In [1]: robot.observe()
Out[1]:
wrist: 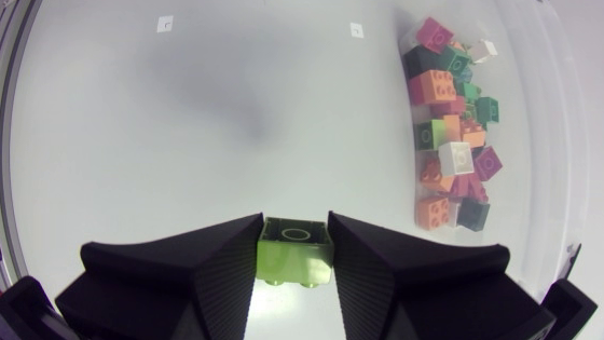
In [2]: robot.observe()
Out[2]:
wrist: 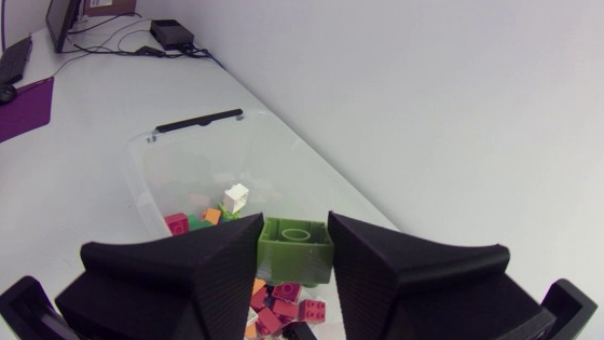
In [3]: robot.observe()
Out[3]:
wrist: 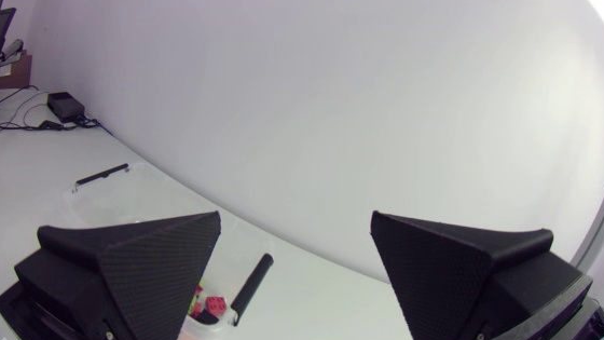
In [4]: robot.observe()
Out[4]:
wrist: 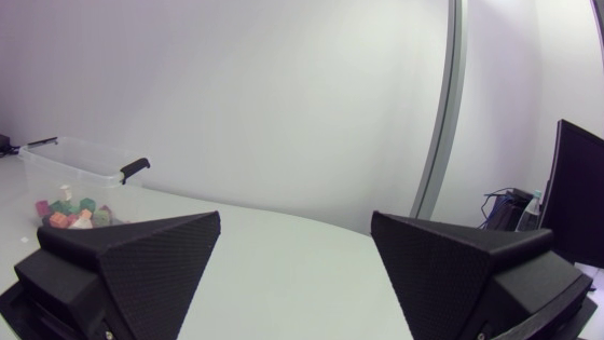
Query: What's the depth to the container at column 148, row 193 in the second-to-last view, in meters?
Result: 0.366 metres
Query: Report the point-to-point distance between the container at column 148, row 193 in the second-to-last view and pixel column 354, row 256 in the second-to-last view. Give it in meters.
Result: 0.519 metres
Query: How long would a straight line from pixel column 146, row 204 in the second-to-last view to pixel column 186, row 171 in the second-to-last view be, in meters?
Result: 0.308 metres
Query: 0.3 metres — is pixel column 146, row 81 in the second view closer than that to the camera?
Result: no
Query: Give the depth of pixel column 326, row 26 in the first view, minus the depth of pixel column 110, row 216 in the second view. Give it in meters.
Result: -0.063 metres
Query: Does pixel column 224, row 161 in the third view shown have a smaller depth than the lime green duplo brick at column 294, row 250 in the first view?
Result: no
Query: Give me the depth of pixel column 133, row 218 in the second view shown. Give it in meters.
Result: 0.303 metres
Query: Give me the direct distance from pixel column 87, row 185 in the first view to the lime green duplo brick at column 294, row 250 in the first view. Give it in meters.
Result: 0.203 metres
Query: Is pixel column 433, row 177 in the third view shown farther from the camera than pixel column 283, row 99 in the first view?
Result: yes
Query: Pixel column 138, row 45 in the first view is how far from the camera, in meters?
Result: 0.169 metres
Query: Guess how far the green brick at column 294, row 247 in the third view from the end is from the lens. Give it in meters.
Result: 0.093 metres
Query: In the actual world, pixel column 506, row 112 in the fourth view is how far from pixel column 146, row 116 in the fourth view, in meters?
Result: 1.624 metres
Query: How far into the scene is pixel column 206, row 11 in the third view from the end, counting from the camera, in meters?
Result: 0.720 metres
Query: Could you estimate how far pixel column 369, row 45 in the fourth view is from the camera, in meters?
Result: 0.745 metres
